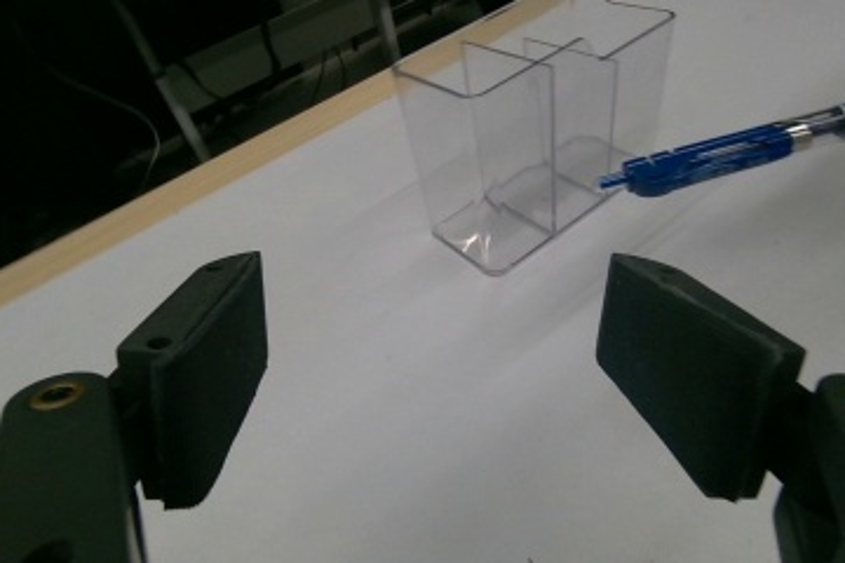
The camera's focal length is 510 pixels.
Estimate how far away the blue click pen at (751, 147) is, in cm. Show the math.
Real size ≈ 1.3 cm
Edge pixels: (746, 129), (756, 165)
Size in the image = √((756 - 746)² + (165 - 129)²) = 37 px
Distance = focal length × real size / size in the image = 510 × 1.3 / 37 = 17.9 cm
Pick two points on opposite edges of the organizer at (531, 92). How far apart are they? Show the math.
Real size ≈ 13.4 cm
Edge pixels: (421, 181), (665, 60)
Size in the image = √((665 - 421)² + (181 - 60)²) = 272 px
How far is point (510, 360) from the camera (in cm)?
23.2
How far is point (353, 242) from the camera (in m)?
0.32
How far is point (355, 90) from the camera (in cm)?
50.9
